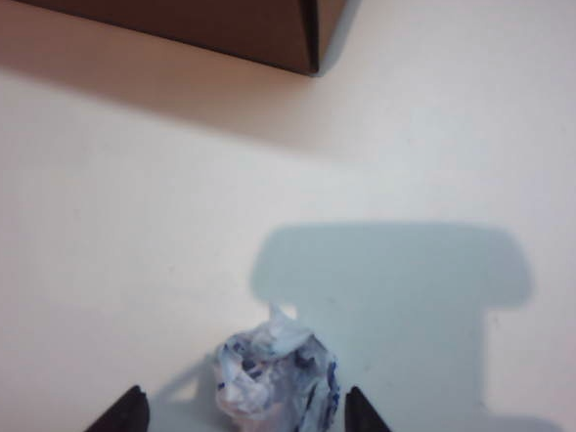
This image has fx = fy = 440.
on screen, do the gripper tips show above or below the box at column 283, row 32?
below
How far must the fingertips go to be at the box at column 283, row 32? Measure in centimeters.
~11.0 cm
